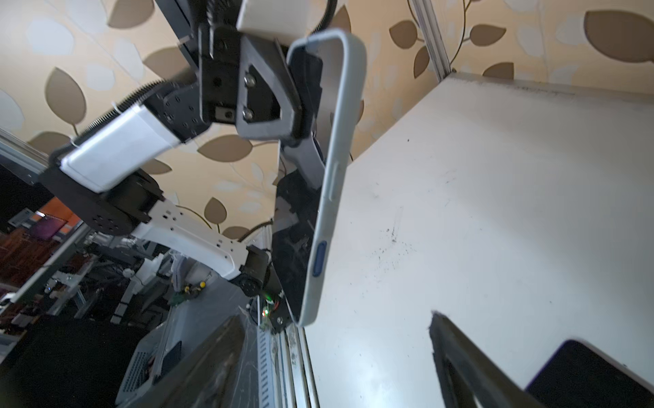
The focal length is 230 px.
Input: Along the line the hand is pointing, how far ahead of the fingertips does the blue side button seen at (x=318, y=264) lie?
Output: around 4.7cm
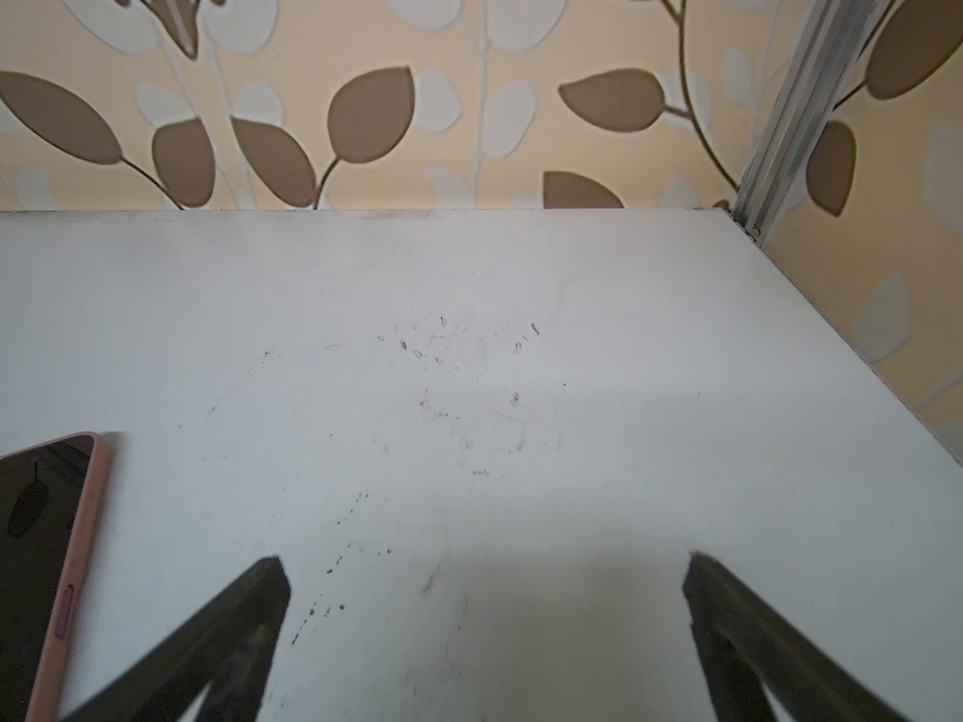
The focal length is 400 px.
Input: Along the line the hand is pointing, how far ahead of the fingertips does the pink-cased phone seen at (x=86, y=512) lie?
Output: around 8.4cm
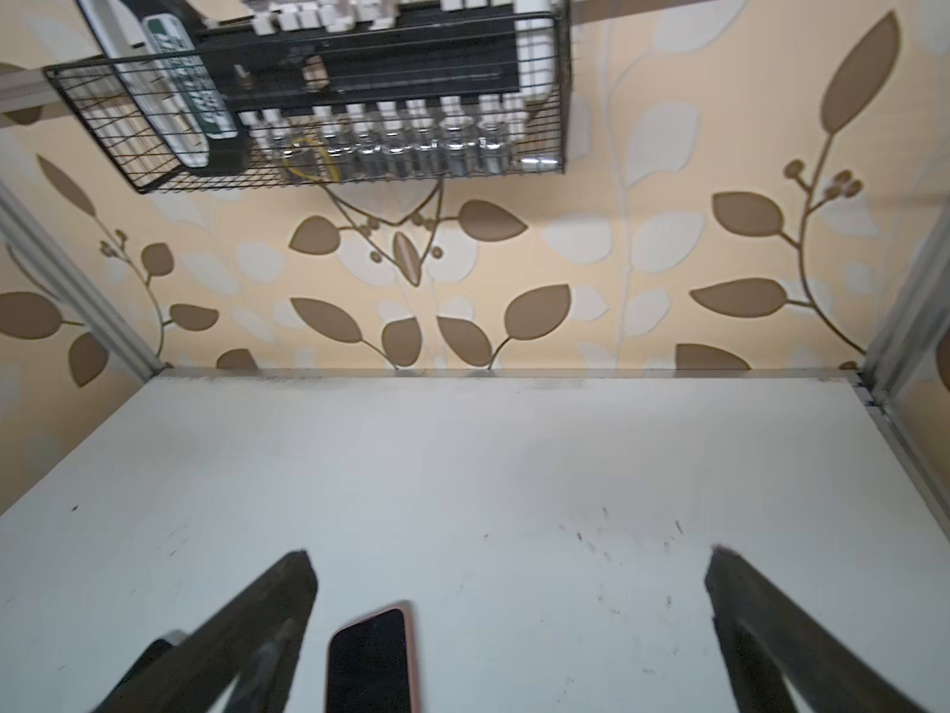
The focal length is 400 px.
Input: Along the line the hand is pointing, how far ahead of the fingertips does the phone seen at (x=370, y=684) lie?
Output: around 12.2cm
